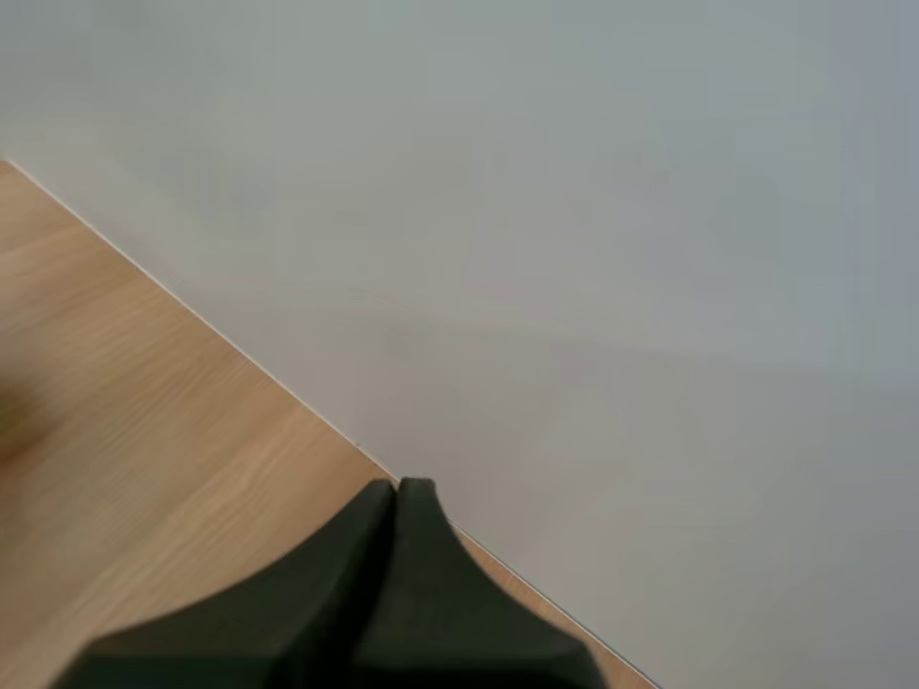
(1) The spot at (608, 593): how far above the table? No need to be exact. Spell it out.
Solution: seven centimetres
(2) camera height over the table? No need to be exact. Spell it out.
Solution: forty-five centimetres
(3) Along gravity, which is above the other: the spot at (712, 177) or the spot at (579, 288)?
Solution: the spot at (712, 177)
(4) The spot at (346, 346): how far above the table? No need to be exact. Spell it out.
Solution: eleven centimetres
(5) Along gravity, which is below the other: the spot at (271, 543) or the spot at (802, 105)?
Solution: the spot at (271, 543)
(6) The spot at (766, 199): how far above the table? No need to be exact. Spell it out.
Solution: thirty-six centimetres
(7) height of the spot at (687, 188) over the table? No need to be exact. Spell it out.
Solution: thirty-four centimetres
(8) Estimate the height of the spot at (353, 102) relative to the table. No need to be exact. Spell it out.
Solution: twenty-nine centimetres
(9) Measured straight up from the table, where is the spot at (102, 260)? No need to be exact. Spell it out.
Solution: zero centimetres
